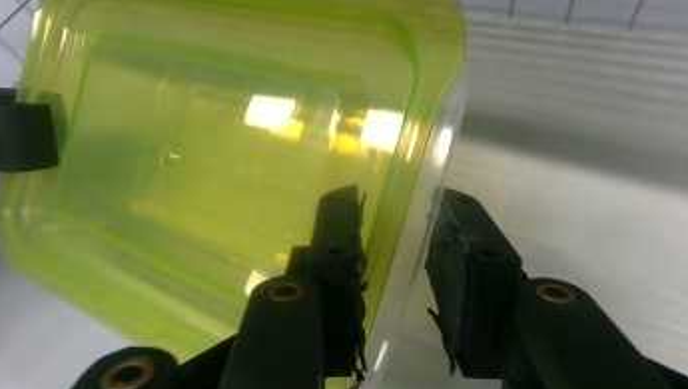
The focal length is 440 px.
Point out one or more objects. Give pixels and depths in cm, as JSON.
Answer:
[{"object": "container", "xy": [208, 166], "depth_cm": 14.9}]

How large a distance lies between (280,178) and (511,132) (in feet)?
0.322

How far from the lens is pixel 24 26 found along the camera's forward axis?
265 mm

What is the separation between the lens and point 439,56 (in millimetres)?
98

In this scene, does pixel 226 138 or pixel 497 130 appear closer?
pixel 226 138

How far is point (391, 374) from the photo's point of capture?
0.150m

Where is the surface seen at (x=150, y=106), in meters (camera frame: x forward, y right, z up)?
(0.158, -0.070, 0.032)

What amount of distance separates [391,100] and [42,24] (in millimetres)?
137

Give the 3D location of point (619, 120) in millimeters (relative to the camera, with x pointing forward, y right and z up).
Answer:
(165, 106, 28)

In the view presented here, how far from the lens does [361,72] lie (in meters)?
0.114

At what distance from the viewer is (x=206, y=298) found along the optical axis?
5.50 inches

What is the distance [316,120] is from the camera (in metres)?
0.123

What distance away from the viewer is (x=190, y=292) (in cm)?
14.3

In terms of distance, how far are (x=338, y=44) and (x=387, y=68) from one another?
0.060 ft

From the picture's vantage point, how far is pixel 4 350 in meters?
0.193

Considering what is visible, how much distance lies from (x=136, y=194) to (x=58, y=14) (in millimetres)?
70

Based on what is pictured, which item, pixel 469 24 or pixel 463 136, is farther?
pixel 469 24

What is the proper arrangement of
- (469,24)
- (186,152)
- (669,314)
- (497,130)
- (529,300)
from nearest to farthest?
(529,300), (669,314), (186,152), (497,130), (469,24)
